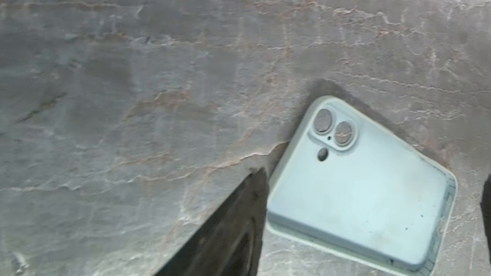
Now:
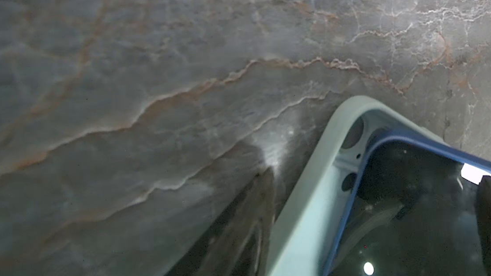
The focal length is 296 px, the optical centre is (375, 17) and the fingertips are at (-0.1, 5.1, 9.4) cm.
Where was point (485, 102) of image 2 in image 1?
[461, 181]
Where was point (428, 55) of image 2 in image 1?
[417, 140]
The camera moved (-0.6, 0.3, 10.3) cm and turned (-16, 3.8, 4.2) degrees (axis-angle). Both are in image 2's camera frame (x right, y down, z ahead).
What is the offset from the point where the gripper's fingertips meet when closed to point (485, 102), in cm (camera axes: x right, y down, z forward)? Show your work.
Match in image 1: (461, 181)
Lens distortion: small
With the camera's turn undone = (461, 181) rotated by (16, -3.8, -4.2) degrees = (440, 79)
Disparity in x = 440 - 485 = -45 px
Pixels from centre = 440 - 375 = 65 px
Depth = (focal length * move right - pixels from centre * move ahead) / disparity = (296 * (-0.6) - 65 * 10.3) / (-45) = (-177.6 - 669.5) / (-45) = -847.1 / (-45) = 18.8 cm
Right of the camera ≈ 7.0 cm
Down from the camera ≈ 5.0 cm
From the fingertips = (right, down, depth) - fingertips = (7.0, 5.0, 18.8) - (-0.1, 5.1, 9.4) = (7.1, -0.1, 9.4) cm
Between the fingers? no
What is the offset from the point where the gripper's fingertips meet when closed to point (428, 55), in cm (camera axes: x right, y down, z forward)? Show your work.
Match in image 1: (417, 140)
Lens distortion: small
With the camera's turn undone = (417, 140) rotated by (16, -3.8, -4.2) degrees = (400, 48)
Disparity in x = 400 - 428 = -28 px
Pixels from centre = 400 - 375 = 25 px
Depth = (focal length * move right - pixels from centre * move ahead) / disparity = (296 * (-0.6) - 25 * 10.3) / (-28) = (-177.6 - 257.5) / (-28) = -435.1 / (-28) = 15.5 cm
Right of the camera = (x - centre x) * depth / focal length = (428 - 375) * 15.5 / 296 = 2.8 cm
Down from the camera = (y - centre y) * depth / focal length = (55 - 17) * 15.5 / 296 = 2.0 cm
From the fingertips = (right, down, depth) - fingertips = (2.8, 2.0, 15.5) - (-0.1, 5.1, 9.4) = (2.9, -3.1, 6.1) cm
Between the fingers? no
